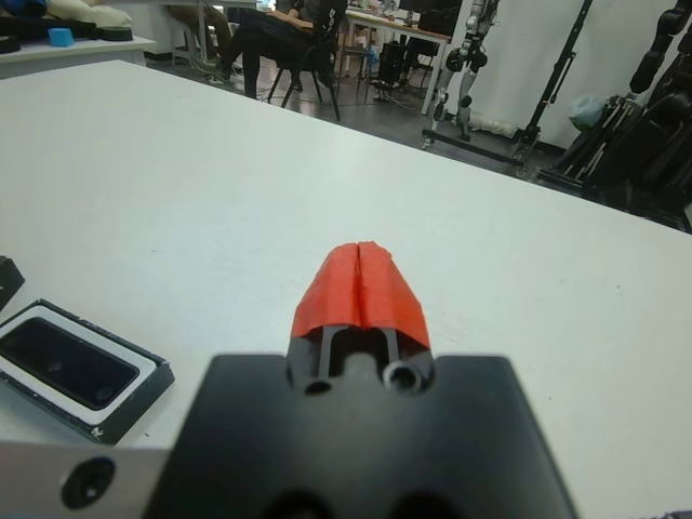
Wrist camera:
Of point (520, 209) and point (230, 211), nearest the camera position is point (230, 211).
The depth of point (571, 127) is 295.9 cm.
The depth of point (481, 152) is 273.5 cm.
